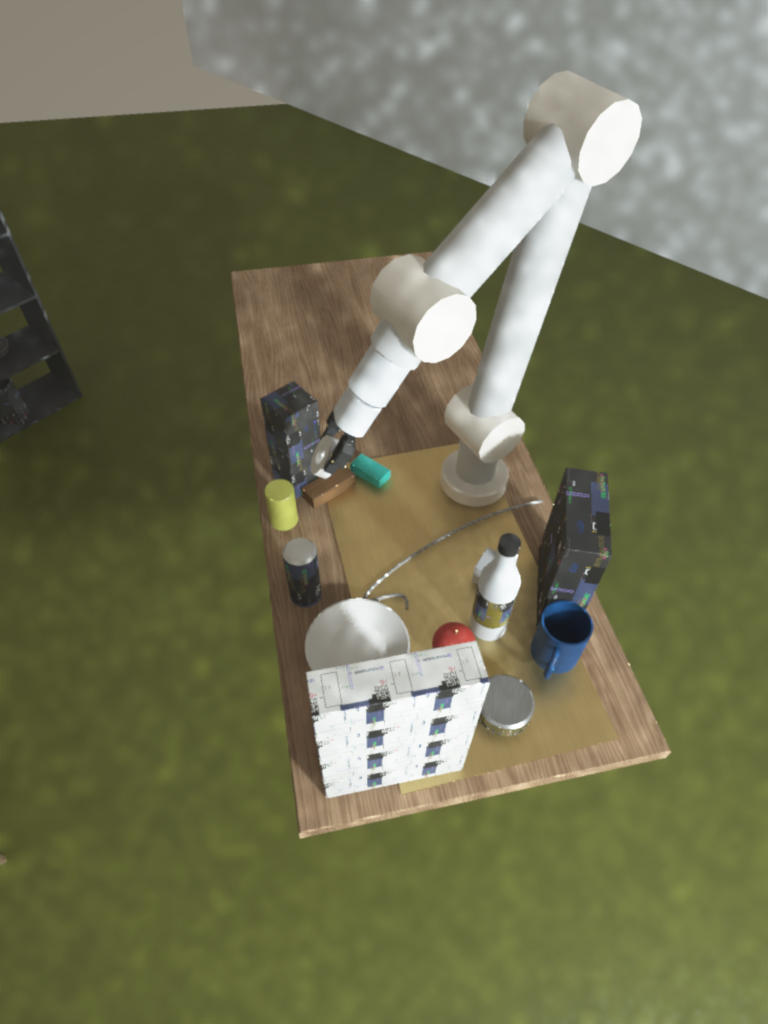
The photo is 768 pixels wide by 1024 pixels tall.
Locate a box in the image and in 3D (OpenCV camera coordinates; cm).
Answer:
[575,540], at (27.0, 4.0, 94.6)

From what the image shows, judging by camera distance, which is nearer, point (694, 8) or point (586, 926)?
point (586, 926)

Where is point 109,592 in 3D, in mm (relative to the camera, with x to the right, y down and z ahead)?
(-879, 258, 2147)

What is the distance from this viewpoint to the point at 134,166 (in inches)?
157.35

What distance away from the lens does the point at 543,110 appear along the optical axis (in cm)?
82.2

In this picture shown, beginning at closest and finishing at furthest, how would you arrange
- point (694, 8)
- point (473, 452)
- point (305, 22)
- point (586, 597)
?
point (586, 597) → point (473, 452) → point (694, 8) → point (305, 22)

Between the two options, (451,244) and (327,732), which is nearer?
(327,732)

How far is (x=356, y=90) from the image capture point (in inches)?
163.47

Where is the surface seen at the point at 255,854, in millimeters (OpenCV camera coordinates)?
(-321, 856, 1677)

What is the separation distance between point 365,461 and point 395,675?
63.4 centimetres

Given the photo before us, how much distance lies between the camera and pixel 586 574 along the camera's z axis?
3.194ft

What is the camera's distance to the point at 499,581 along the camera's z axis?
96.8cm

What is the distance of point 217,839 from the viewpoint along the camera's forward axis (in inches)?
66.82

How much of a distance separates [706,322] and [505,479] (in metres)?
2.38

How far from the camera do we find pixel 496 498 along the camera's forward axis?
4.136ft

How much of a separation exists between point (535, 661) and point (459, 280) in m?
0.59

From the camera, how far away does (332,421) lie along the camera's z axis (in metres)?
1.01

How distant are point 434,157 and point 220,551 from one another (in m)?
3.02
